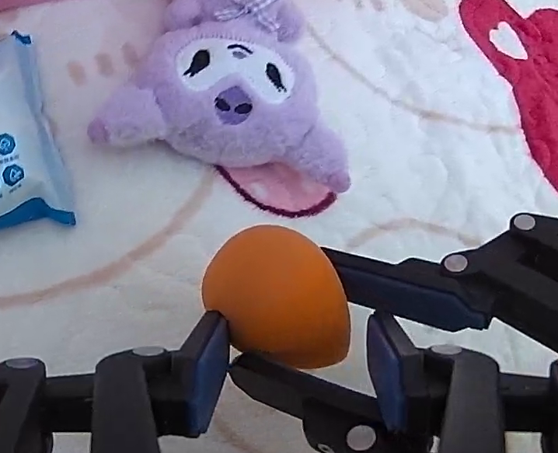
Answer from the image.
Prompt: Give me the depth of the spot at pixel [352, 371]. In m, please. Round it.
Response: 0.24 m

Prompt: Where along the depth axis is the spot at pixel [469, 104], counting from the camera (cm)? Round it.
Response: 34 cm

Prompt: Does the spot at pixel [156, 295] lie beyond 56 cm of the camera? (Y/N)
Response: N

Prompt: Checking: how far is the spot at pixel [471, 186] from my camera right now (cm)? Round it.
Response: 32 cm

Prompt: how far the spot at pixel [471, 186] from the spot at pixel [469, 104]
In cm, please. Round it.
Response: 6 cm

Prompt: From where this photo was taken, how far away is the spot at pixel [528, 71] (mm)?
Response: 373 mm

